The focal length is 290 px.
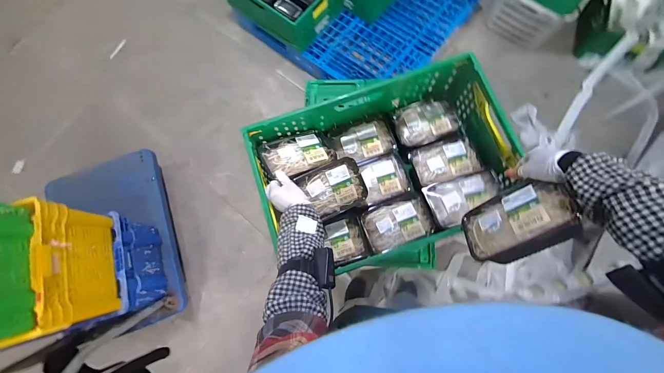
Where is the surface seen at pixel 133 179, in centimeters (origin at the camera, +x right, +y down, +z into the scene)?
(-109.2, -3.8, 156.7)

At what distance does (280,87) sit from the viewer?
1895 mm

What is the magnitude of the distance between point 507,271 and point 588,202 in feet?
4.522

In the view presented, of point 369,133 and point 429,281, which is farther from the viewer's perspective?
point 429,281

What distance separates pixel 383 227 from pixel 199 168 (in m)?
1.402

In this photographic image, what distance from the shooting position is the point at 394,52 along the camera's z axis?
6.060ft

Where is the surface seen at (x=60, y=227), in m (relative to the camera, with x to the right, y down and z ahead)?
(-0.889, 0.133, 0.934)

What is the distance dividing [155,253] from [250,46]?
4.884ft

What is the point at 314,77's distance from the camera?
6.024ft

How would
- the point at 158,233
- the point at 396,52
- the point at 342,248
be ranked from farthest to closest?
the point at 396,52, the point at 158,233, the point at 342,248

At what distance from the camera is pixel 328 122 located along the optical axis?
834 millimetres

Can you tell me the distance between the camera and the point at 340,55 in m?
1.834

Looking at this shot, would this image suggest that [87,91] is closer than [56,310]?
No

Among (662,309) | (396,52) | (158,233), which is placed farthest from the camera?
(396,52)

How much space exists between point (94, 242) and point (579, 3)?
9.592 ft

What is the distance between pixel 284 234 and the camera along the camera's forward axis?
59.3 centimetres

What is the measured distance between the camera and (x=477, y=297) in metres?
1.659

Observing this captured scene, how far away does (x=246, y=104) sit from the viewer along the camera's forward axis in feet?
6.189

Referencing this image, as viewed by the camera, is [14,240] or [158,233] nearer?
[14,240]

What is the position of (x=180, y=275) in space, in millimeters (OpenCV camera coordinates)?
(-795, 471, 1502)

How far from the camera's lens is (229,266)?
1.594 meters

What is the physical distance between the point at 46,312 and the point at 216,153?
1.130 m

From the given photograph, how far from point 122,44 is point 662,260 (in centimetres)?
281.7
